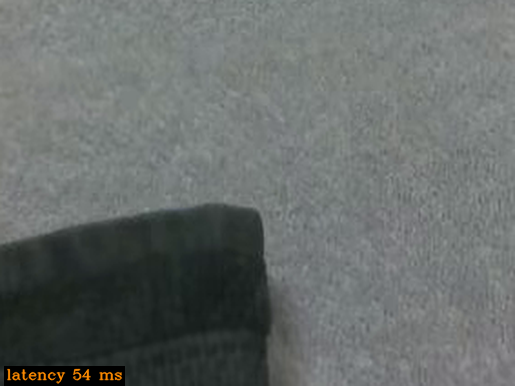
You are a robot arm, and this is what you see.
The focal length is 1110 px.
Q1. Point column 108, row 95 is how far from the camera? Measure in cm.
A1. 34 centimetres.

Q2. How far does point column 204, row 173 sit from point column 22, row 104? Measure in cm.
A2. 6 centimetres.

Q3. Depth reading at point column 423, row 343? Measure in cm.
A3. 31 centimetres.

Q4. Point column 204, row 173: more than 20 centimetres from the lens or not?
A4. Yes.

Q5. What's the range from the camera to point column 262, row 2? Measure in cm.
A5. 35 centimetres.

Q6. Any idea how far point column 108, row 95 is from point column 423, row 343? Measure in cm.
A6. 12 centimetres.

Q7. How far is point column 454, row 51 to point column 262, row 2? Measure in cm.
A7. 6 centimetres.

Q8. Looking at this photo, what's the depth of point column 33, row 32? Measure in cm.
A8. 34 centimetres.

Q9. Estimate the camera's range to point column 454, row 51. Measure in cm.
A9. 34 centimetres.

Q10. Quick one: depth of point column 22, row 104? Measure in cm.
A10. 33 centimetres.

